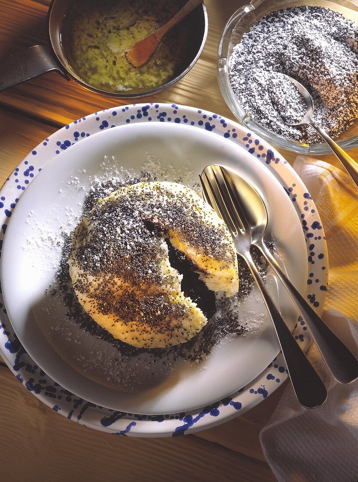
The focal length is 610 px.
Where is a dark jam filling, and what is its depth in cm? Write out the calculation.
Position in the image: (192, 281)
Edge pixels: (165, 240), (213, 314)
Size in the image = sqrt((213 - 165)^2 + (314 - 240)^2) = 88 px
True size ≈ 6.6 cm
Depth = focal length * true size / size in the image = 610 * 6.6 / 88 = 45.8 cm
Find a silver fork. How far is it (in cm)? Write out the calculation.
Position in the image: (243, 242)
Edge pixels: (207, 168), (317, 405)
Size in the image = sqrt((317 - 207)^2 + (405 - 168)^2) = 261 px
True size ≈ 19.4 cm
Depth = focal length * true size / size in the image = 610 * 19.4 / 261 = 45.3 cm
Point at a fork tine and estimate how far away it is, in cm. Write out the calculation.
Position in the image: (235, 199)
Edge pixels: (221, 165), (248, 229)
Size in the image = sqrt((248 - 221)^2 + (229 - 165)^2) = 69 px
True size ≈ 5.3 cm
Depth = focal length * true size / size in the image = 610 * 5.3 / 69 = 46.9 cm
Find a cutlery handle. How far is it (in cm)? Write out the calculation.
Position in the image: (292, 351)
Edge pixels: (246, 254), (317, 405)
Size in the image = sqrt((317 - 246)^2 + (405 - 254)^2) = 167 px
True size ≈ 11.8 cm
Depth = focal length * true size / size in the image = 610 * 11.8 / 167 = 43.1 cm
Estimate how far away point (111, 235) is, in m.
0.443
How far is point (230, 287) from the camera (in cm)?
45.1
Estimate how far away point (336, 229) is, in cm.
48.0
